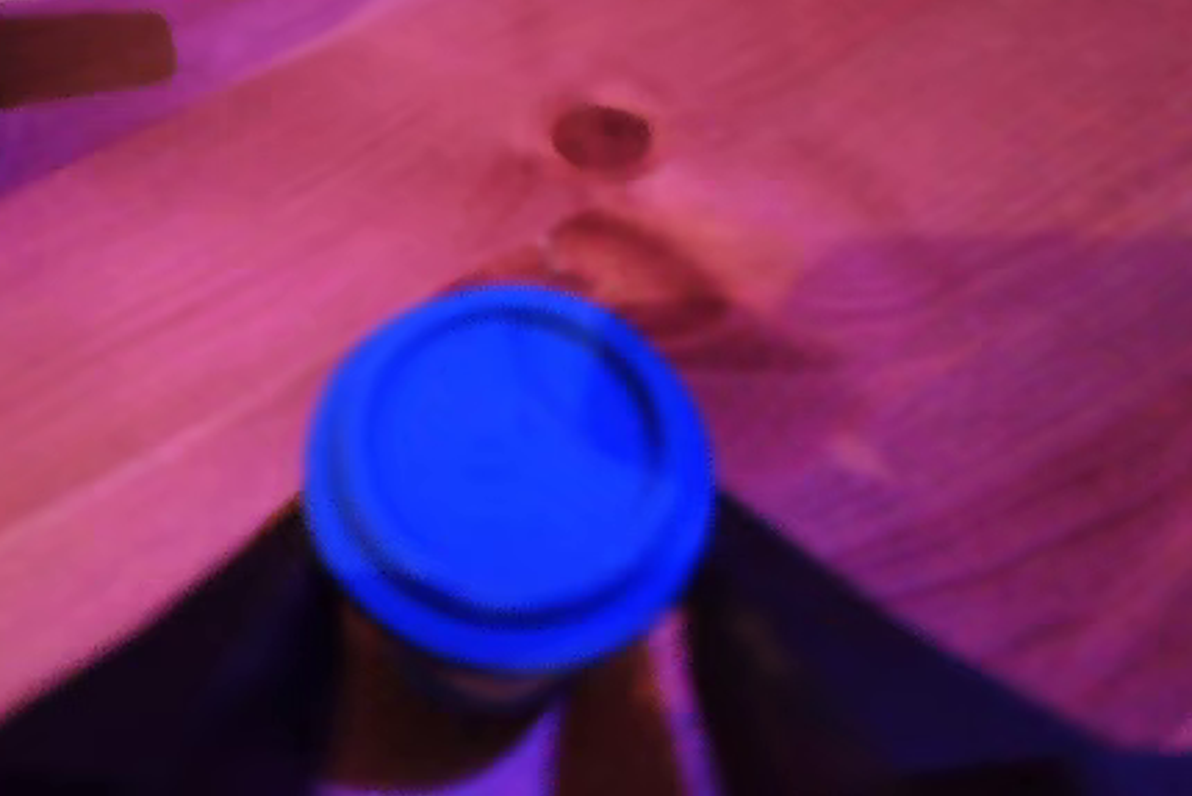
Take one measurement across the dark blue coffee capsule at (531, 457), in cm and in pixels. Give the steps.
Actual span ≈ 3.1 cm
Opposite edges: (374, 615), (645, 344)
Apparent span = sqrt((645 - 374)^2 + (615 - 344)^2) = 383 px
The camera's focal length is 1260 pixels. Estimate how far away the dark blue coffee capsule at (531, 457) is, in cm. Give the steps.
Depth = focal length * actual span / apparent span = 1260 * 3.1 / 383 = 10.2 cm
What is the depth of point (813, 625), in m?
0.10
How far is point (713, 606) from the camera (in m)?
0.11
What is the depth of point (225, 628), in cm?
9.8
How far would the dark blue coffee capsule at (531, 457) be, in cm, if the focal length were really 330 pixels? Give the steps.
Depth = focal length * actual span / apparent span = 330 * 3.1 / 383 = 2.7 cm
